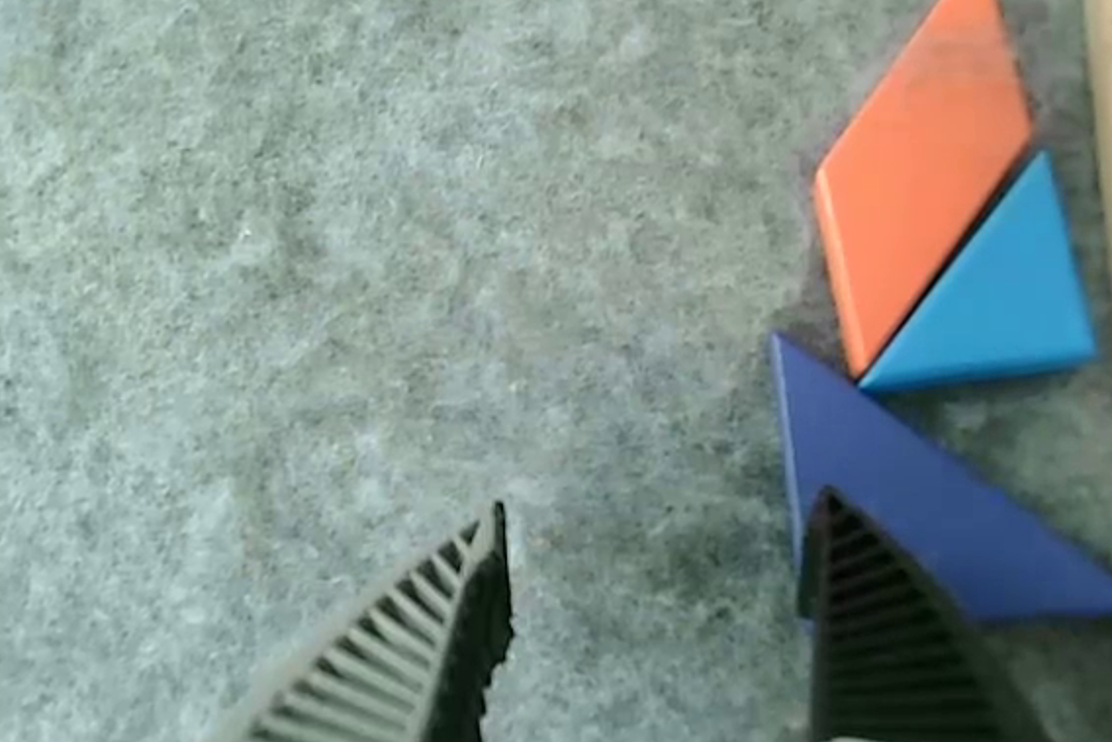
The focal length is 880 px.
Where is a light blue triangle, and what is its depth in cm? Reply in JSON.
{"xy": [999, 296], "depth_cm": 13.6}
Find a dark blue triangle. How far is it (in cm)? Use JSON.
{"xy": [928, 502], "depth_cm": 13.2}
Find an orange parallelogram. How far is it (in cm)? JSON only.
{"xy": [925, 159], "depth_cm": 14.5}
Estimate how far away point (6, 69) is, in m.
0.213
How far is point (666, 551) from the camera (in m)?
0.149
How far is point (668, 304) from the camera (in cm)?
15.8
